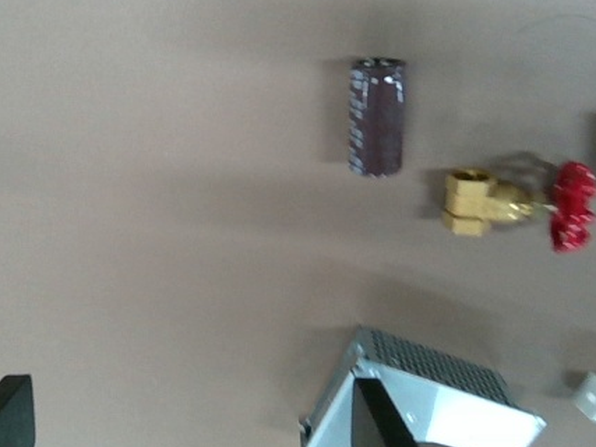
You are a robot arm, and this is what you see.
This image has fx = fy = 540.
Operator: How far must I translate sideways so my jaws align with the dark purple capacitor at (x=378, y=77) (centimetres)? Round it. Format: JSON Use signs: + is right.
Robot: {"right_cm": 9}
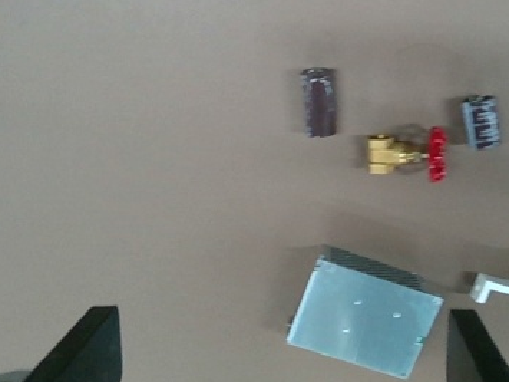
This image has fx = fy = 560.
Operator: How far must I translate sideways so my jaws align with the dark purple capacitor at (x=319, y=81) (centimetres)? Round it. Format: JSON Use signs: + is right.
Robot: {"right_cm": 1}
